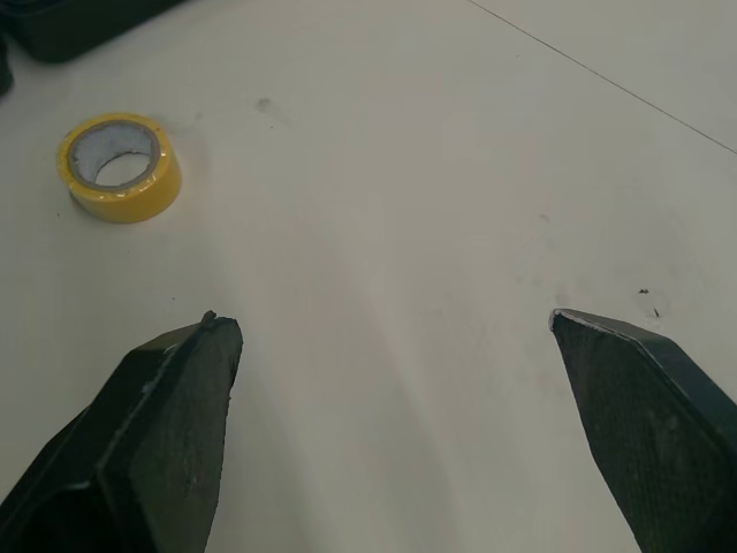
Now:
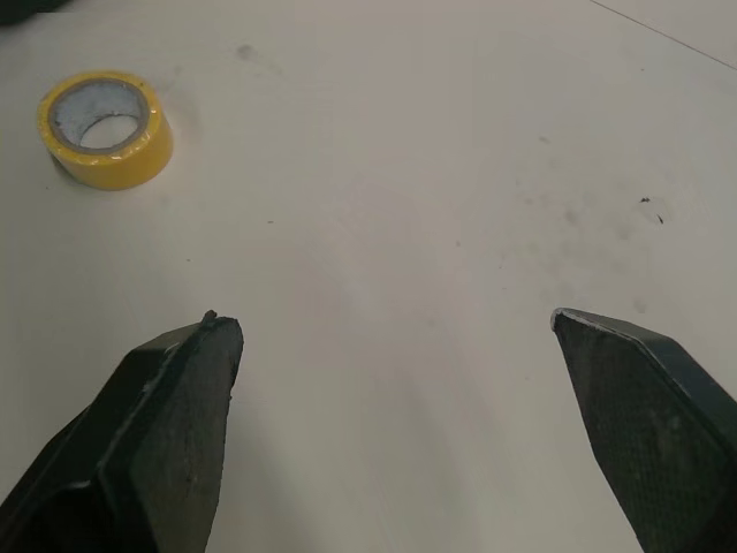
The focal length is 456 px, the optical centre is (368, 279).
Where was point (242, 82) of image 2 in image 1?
[255, 132]
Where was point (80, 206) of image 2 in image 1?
[84, 236]
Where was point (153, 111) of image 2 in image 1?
[163, 154]
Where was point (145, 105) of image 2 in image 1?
[157, 148]
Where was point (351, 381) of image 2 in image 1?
[312, 441]
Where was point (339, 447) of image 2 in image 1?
[287, 509]
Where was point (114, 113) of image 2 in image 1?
[133, 151]
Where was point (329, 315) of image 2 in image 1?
[301, 370]
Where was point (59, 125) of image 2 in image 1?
[76, 160]
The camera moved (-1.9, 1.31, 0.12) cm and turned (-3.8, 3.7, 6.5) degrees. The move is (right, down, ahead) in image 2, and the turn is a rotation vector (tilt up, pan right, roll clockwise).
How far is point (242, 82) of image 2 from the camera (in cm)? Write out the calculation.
Same point in image 1: (255, 132)
Lens distortion: small
Corrected for the turn = (255, 132) rotated by (3.8, -3.7, -6.5) degrees = (202, 111)
Shift in x = 202 − 242 = -40 px
Pixels from centre = 202 − 368 = -166 px
Depth = (focal length × move right − pixels from centre × move ahead) / shift = (456 × (-1.9) − (-166) × 0.12) / (-40) = (-866.4 − (-19.92)) / (-40) = -846.48 / (-40) = 21.2 cm
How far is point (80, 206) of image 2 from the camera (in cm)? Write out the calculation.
Same point in image 1: (84, 236)
Lens distortion: small
Corrected for the turn = (84, 236) rotated by (3.8, -3.7, -6.5) degrees = (34, 239)
Shift in x = 34 − 80 = -46 px
Pixels from centre = 34 − 368 = -334 px
Depth = (focal length × move right − pixels from centre × move ahead) / shift = (456 × (-1.9) − (-334) × 0.12) / (-46) = (-866.4 − (-40.08)) / (-46) = -826.32 / (-46) = 18.0 cm
